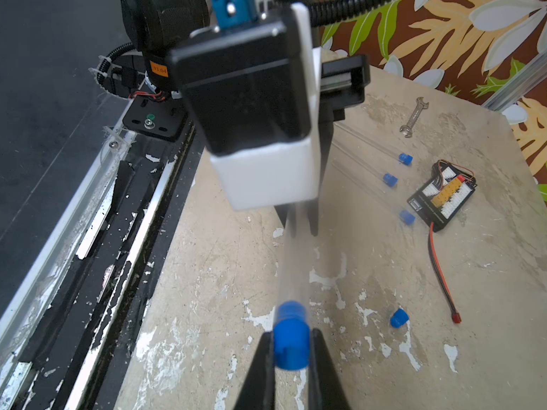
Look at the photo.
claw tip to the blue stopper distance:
0.010 m
